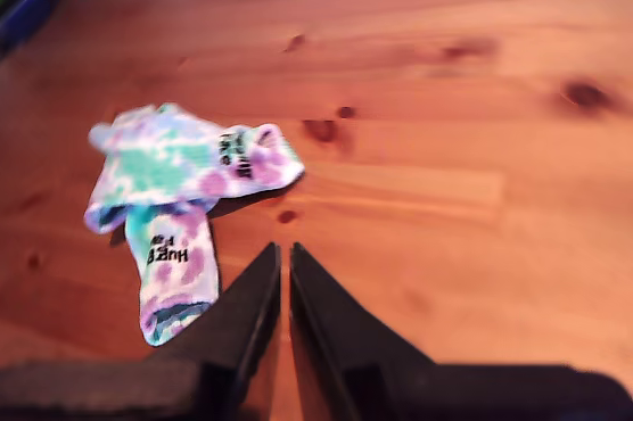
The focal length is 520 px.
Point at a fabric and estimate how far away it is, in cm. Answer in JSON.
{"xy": [171, 164], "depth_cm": 40.6}
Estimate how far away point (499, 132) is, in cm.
37.3
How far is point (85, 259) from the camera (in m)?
0.46
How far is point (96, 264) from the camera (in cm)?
44.7
